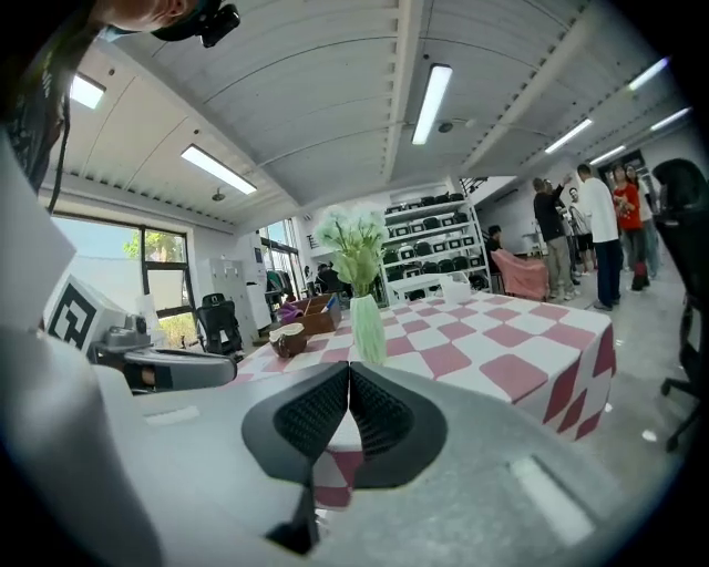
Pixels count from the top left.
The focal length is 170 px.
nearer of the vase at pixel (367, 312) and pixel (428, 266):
vase at pixel (367, 312)
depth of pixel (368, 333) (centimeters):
26
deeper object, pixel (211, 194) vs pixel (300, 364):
pixel (211, 194)
